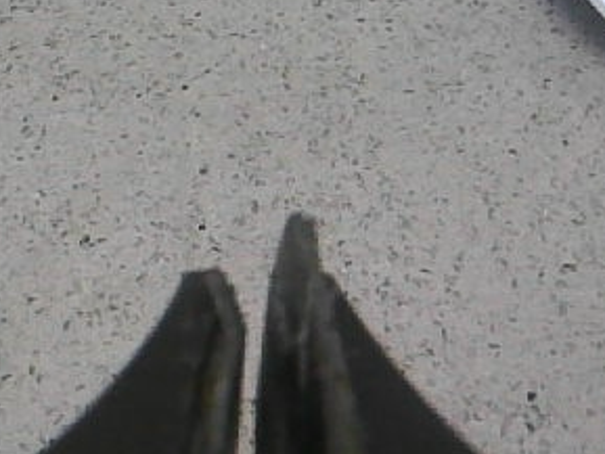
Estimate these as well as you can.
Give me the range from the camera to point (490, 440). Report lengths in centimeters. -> 26.8 centimeters or so.
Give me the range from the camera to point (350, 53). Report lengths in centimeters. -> 33.4 centimeters or so.
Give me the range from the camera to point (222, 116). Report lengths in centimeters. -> 31.8 centimeters or so.
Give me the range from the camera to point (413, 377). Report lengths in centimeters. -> 27.6 centimeters or so.
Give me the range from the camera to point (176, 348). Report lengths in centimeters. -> 10.3 centimeters or so.
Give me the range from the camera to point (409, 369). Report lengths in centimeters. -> 27.8 centimeters or so.
